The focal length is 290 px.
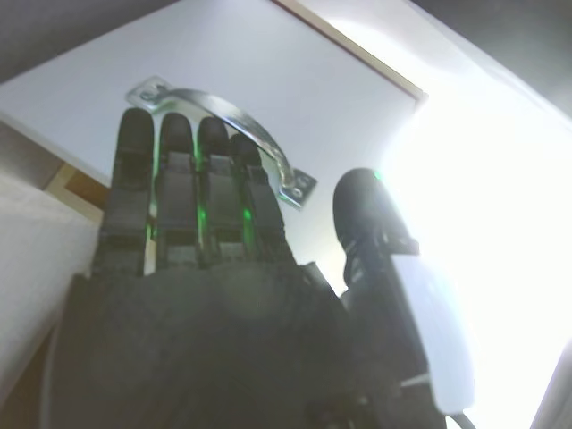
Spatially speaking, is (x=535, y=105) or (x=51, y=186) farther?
(x=535, y=105)

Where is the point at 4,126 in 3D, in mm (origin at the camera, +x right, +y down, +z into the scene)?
(-195, -72, 184)

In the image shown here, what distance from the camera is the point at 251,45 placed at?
27.6 cm

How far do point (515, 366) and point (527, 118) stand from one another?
0.456 metres

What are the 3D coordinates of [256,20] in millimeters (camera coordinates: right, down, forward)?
(-32, -215, 282)

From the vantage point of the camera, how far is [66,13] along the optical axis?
18.3 cm

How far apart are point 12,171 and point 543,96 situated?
81.4 cm

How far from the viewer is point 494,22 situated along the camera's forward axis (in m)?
0.514

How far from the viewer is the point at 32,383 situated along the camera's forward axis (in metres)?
0.395

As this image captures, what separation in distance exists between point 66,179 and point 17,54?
111 millimetres

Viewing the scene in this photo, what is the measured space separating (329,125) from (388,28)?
37.8 centimetres

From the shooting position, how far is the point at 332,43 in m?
0.295

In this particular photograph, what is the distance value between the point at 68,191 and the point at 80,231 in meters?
0.115

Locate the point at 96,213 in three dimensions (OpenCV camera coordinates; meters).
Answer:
(-0.174, -0.016, 0.254)

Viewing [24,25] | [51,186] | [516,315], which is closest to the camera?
[24,25]

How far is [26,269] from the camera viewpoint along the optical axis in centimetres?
28.3

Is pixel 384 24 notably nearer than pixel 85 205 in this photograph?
No

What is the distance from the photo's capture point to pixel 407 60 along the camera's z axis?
50.5cm

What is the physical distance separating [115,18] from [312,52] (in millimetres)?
180

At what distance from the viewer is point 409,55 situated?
0.506 meters

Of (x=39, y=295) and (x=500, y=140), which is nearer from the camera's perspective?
(x=39, y=295)

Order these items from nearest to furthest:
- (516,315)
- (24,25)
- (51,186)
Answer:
(24,25) < (51,186) < (516,315)

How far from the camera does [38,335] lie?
0.374 metres
